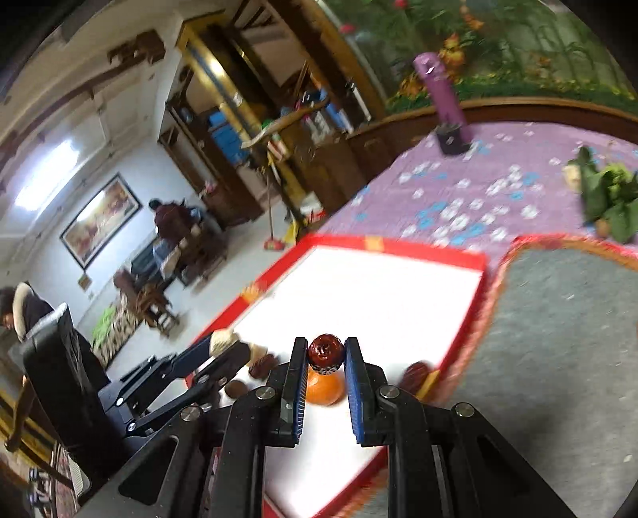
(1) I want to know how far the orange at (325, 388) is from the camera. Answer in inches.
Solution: 6.3 inches
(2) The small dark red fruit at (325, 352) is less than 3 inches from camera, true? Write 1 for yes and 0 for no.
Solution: 0
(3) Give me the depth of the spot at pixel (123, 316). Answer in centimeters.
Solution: 312.4 centimeters
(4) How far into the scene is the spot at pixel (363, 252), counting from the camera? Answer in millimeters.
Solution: 307 millimeters
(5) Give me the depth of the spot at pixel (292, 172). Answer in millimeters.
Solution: 2024 millimeters
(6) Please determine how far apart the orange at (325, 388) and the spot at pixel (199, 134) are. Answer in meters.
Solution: 3.962 meters
